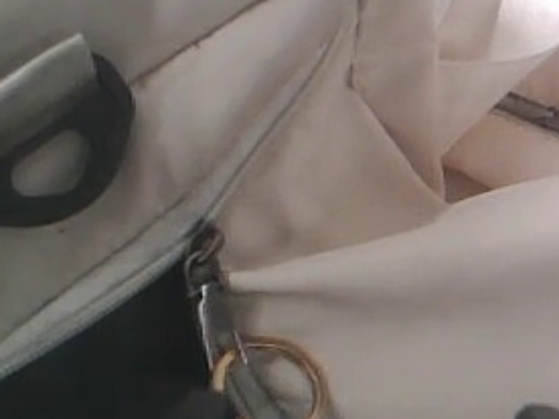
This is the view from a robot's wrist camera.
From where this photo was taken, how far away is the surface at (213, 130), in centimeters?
About 25.3 cm.
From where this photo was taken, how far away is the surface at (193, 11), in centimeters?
About 24.6 cm.
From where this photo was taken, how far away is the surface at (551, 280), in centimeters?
About 23.8 cm.
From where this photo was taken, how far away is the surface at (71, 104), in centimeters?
About 23.4 cm.
